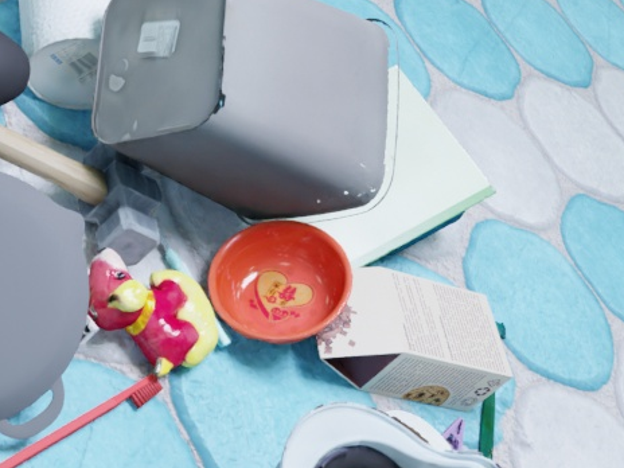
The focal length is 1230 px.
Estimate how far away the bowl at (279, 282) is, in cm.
111.9
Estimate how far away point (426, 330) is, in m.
1.145
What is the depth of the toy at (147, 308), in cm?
103.1
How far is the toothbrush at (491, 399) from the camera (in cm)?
125.1
